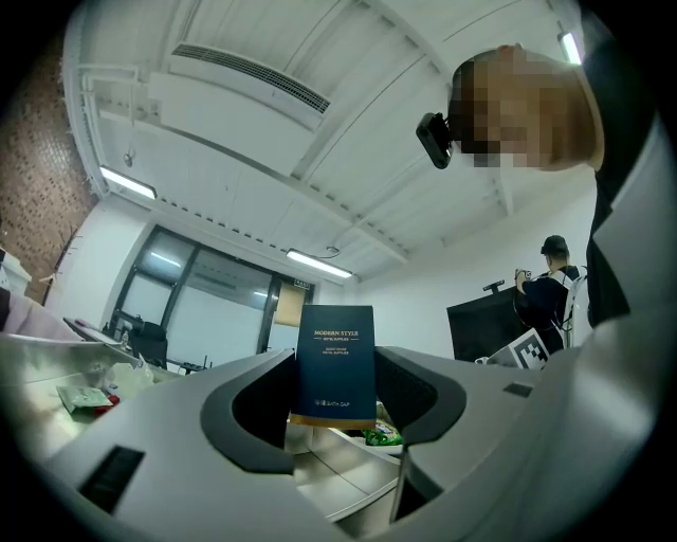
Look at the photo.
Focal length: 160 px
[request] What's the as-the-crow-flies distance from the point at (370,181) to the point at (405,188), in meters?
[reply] 0.49 meters
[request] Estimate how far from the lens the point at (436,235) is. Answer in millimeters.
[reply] 2628 millimeters
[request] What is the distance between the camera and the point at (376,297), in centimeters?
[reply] 342 centimeters
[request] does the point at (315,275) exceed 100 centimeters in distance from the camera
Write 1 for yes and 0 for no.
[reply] 1
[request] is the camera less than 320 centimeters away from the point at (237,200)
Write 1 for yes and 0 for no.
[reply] 1
